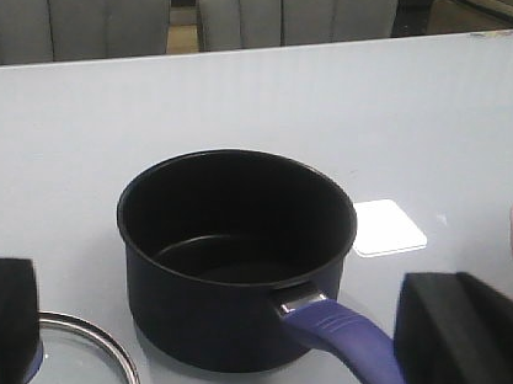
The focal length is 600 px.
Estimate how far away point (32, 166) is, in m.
0.64
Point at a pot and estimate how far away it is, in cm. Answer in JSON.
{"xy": [238, 236], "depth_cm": 53.4}
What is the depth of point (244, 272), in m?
0.50
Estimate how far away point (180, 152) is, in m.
0.68
